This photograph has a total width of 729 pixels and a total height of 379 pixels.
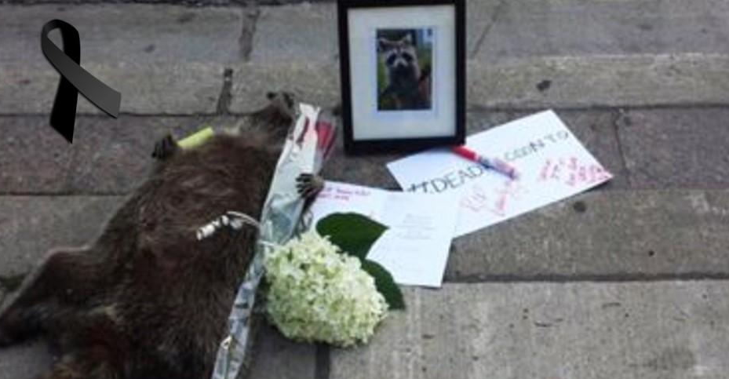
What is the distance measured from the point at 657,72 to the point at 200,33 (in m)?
1.47

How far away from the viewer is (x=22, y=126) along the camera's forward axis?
3.29m

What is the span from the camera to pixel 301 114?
10.0 ft

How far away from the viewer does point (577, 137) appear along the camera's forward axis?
3.21m

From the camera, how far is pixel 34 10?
396 centimetres

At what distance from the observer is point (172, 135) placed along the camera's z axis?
312cm

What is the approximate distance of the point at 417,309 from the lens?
267cm

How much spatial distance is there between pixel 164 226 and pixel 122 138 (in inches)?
27.2

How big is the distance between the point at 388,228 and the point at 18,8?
72.2 inches

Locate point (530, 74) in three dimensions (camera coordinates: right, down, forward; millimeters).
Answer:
(498, -347, 3482)

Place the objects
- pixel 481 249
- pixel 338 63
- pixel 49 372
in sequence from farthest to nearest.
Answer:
1. pixel 338 63
2. pixel 481 249
3. pixel 49 372

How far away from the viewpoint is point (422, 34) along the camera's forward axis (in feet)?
9.84

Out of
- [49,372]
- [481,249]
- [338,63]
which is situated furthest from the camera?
[338,63]

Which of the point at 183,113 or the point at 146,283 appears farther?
the point at 183,113

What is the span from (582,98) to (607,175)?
38 centimetres

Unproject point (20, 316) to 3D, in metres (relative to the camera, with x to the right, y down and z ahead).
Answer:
(-0.76, 0.28, 2.57)

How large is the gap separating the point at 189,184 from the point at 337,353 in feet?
1.76

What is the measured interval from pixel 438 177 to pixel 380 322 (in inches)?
21.5

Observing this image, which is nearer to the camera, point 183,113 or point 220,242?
point 220,242

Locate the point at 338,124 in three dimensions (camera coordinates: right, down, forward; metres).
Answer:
(-0.07, -0.18, 3.24)

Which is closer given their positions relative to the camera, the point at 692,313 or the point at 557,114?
the point at 692,313

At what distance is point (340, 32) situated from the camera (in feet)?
9.74

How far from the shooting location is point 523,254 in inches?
111
